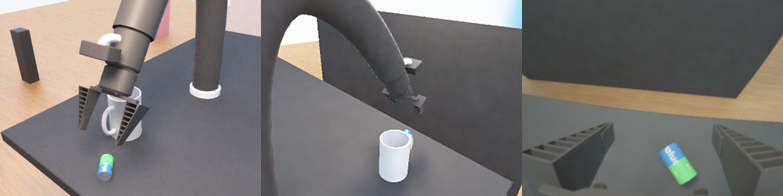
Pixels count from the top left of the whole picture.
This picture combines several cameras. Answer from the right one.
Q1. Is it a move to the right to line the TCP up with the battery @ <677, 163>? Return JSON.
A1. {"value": true}

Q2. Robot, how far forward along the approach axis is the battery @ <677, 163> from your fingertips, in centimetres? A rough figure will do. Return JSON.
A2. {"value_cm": 5}

